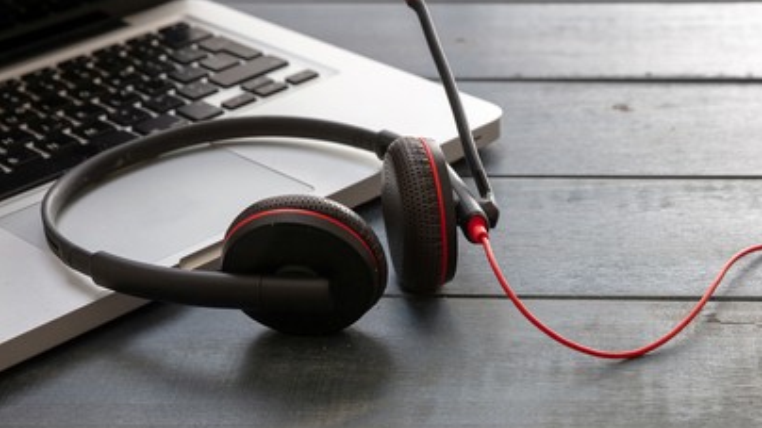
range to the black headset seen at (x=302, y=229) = 0.824 meters
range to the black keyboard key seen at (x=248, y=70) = 1.055 meters
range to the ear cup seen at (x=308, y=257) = 0.832 meters
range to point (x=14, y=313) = 0.843 meters
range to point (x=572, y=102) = 1.088 meters
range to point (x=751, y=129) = 1.051 meters
